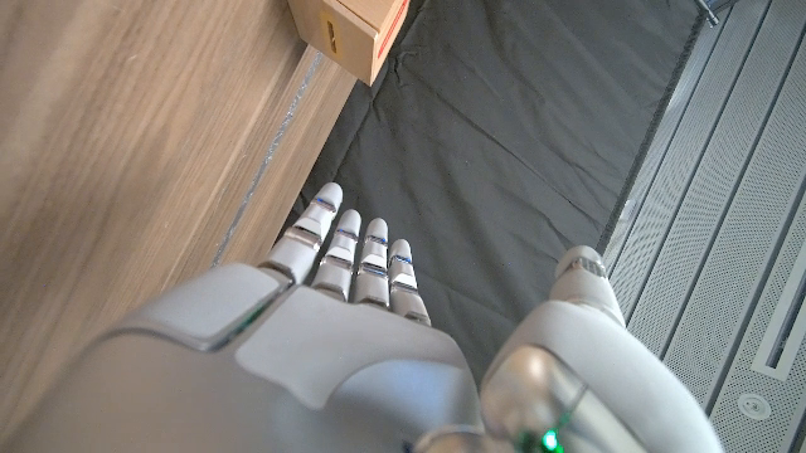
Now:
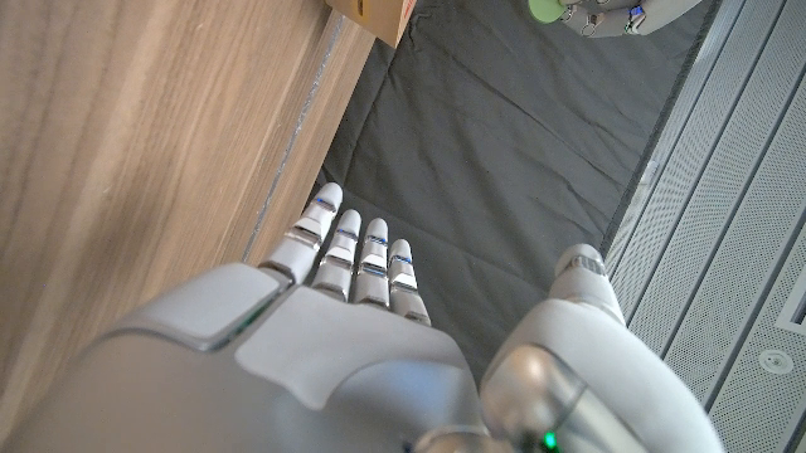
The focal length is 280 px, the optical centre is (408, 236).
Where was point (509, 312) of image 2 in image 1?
[489, 349]
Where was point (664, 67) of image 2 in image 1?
[637, 115]
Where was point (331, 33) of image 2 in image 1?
[308, 66]
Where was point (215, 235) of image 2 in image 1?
[159, 271]
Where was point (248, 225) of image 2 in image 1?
[205, 258]
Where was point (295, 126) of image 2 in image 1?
[265, 155]
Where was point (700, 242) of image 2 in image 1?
[677, 280]
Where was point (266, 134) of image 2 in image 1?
[227, 164]
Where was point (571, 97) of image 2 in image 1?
[550, 138]
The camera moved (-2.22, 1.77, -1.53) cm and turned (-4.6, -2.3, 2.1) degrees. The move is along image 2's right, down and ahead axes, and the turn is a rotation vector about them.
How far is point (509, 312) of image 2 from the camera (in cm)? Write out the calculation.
Match in image 1: (489, 349)
Lens distortion: small, but non-square pixels can throw off triangulation
Depth ≈ 81.7 cm
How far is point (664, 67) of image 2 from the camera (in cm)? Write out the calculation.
Match in image 1: (637, 115)
Lens distortion: small, but non-square pixels can throw off triangulation
Depth ≈ 83.8 cm
